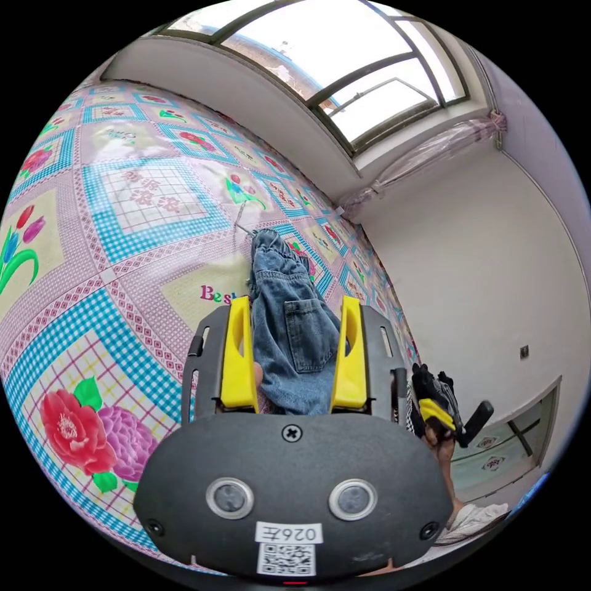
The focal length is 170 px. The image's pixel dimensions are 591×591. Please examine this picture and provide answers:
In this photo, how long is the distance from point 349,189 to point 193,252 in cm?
180.7

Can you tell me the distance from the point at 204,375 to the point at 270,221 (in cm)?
51.3

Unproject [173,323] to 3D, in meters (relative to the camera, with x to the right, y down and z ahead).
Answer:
(-0.164, 0.029, 0.187)

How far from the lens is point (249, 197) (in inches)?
18.26

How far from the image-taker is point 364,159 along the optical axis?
47.93 inches

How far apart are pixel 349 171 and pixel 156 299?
1793 millimetres

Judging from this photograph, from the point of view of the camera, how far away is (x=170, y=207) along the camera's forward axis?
0.239 meters

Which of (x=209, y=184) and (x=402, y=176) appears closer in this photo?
(x=209, y=184)

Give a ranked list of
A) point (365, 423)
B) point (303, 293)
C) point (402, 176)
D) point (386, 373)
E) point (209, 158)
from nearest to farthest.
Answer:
point (365, 423)
point (386, 373)
point (303, 293)
point (209, 158)
point (402, 176)

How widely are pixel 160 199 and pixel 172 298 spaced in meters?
0.206

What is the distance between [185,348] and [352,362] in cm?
20.5

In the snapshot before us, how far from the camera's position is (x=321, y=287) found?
0.550 metres

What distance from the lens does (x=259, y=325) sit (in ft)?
0.819

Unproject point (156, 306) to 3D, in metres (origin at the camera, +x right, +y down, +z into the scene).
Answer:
(-0.184, 0.006, 0.176)

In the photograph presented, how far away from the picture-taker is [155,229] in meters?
0.204

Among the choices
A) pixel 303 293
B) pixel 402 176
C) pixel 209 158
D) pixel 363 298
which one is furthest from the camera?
pixel 402 176

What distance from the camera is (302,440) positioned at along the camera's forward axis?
0.043m

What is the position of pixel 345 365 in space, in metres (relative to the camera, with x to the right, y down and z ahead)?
(0.020, 0.029, 0.073)

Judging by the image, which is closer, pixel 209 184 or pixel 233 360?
pixel 233 360

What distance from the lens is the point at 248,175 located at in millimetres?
526

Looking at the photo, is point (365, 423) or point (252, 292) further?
point (252, 292)

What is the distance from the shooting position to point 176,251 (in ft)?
0.742

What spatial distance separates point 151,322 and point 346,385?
22.4 cm
